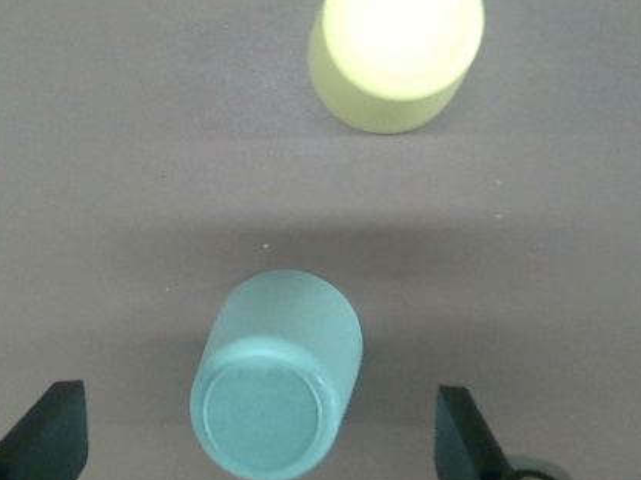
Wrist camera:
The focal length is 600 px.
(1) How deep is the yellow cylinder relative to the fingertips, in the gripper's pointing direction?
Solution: 56 mm
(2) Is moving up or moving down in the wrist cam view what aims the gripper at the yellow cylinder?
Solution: up
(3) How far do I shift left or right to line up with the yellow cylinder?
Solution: 43 mm to the right
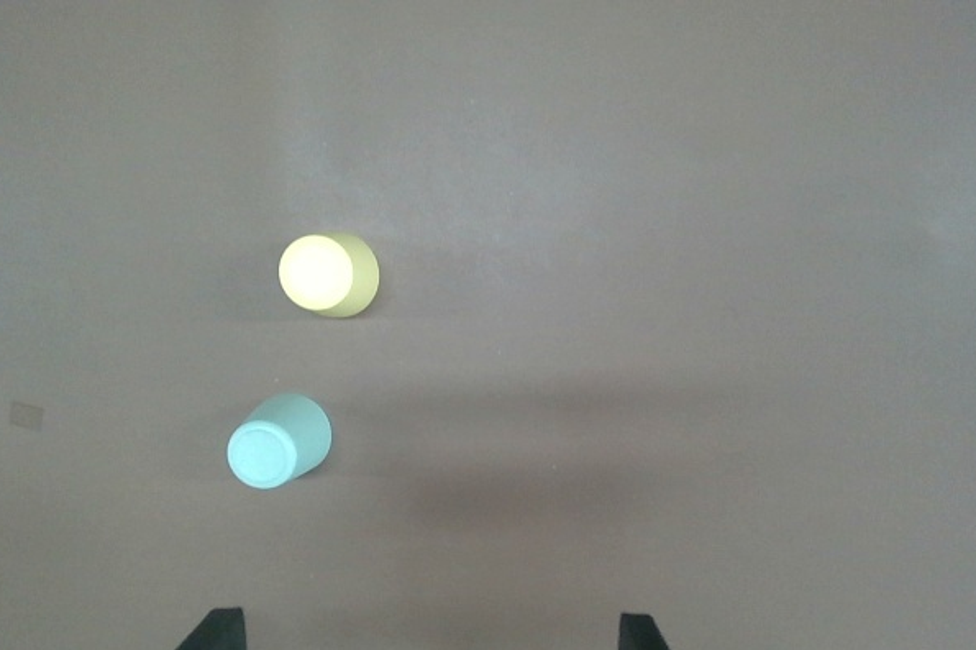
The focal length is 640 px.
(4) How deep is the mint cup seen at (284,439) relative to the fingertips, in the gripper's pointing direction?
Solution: 339 mm
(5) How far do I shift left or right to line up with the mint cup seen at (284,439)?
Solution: 140 mm to the left
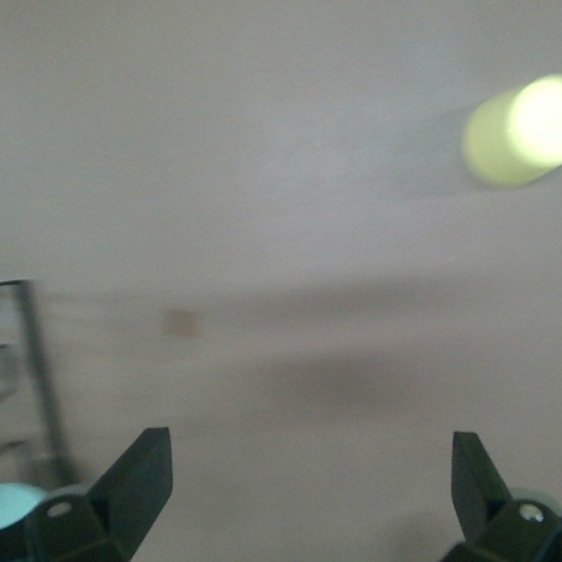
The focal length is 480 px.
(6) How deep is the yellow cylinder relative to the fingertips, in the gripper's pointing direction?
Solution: 165 mm
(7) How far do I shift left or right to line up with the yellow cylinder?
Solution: 129 mm to the right
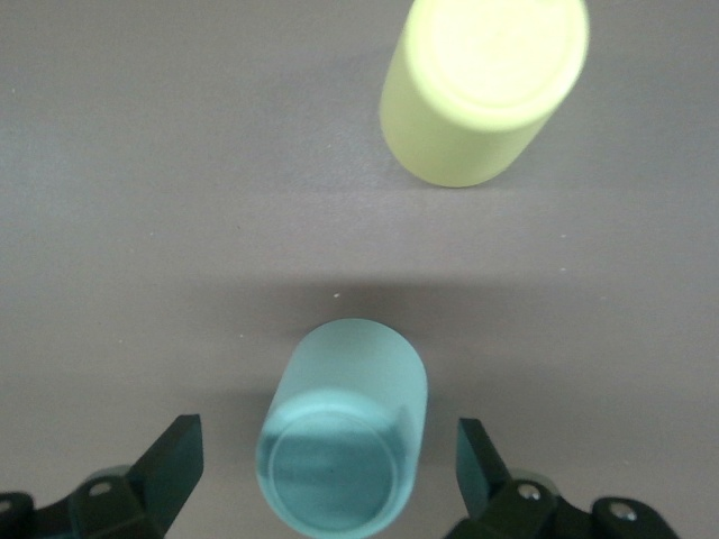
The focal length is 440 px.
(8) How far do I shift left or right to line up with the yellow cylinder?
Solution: 48 mm to the right
